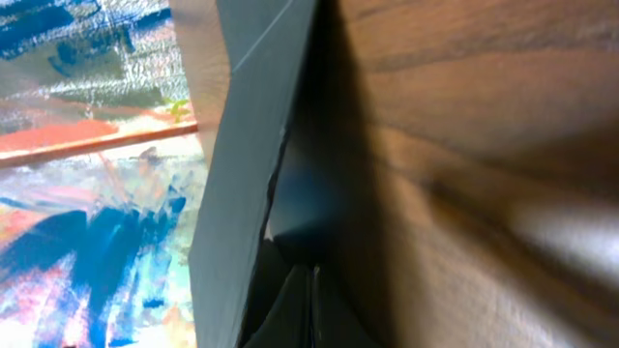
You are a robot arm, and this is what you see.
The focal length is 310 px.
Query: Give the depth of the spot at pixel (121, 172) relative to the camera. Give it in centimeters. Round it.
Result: It's 89 cm away.
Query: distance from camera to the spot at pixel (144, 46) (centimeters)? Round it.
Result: It's 83 cm away.
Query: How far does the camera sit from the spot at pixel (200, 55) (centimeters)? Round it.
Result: Close to 45 cm.
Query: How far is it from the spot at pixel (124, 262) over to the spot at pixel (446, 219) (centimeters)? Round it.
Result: roughly 109 cm
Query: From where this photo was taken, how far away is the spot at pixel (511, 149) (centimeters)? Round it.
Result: It's about 7 cm away.
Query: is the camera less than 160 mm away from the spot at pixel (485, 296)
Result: yes
